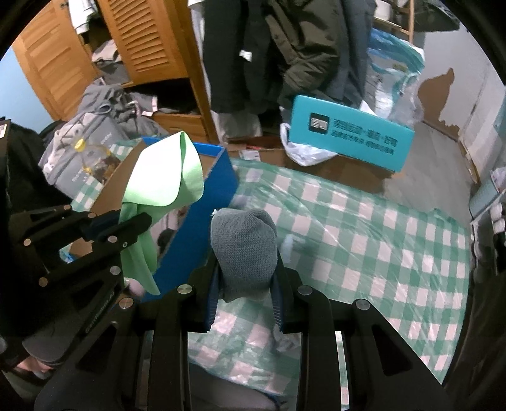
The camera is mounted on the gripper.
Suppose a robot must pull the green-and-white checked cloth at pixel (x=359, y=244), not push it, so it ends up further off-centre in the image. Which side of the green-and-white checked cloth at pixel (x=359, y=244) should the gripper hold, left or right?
Right
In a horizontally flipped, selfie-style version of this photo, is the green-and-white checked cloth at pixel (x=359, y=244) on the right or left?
Left
